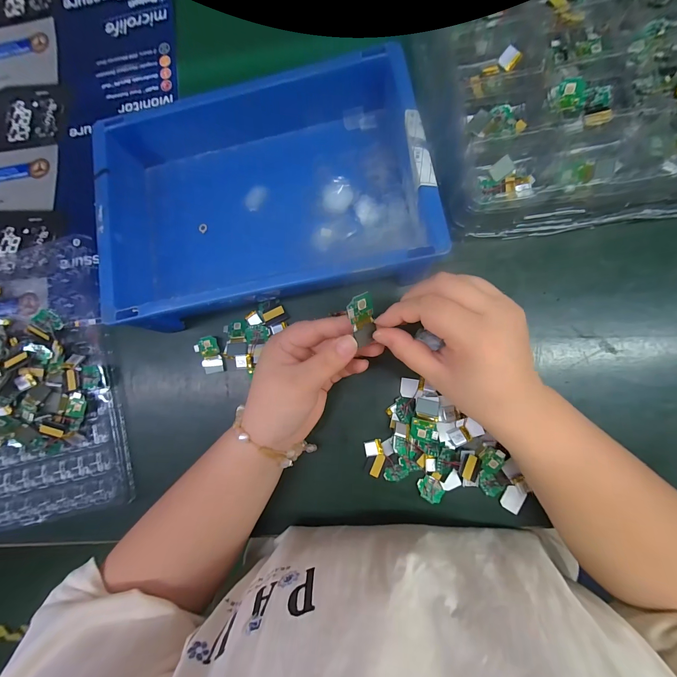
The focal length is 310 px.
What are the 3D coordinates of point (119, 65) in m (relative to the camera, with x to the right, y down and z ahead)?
(-0.281, -0.351, 0.396)

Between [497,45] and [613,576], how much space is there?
45.0 centimetres

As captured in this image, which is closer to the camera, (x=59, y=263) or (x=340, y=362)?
(x=340, y=362)

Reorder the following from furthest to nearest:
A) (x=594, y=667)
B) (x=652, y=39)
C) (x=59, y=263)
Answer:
(x=59, y=263)
(x=652, y=39)
(x=594, y=667)

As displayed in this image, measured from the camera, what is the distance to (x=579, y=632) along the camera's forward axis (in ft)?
0.56

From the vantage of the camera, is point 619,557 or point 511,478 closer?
point 619,557

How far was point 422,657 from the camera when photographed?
16.7cm

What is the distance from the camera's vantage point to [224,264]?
0.32 m

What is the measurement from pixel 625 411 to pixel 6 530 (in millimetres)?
637

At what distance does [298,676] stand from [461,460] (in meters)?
0.20

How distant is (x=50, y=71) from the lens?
1.344 ft

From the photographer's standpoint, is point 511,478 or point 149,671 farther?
point 511,478

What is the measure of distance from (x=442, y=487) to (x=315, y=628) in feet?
0.54

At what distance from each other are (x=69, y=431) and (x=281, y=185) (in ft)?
1.12

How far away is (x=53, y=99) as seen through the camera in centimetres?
40.3

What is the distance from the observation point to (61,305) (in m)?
0.35

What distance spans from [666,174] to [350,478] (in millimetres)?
378

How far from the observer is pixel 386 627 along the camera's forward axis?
170 millimetres

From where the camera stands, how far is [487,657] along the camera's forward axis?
160 mm

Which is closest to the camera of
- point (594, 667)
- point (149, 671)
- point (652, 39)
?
point (594, 667)

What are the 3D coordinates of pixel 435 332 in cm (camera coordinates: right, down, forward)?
(6.3, -0.4, 20.1)

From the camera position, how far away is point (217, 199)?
0.34m

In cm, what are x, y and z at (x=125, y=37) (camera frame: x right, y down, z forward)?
(-27.7, -39.1, 40.1)
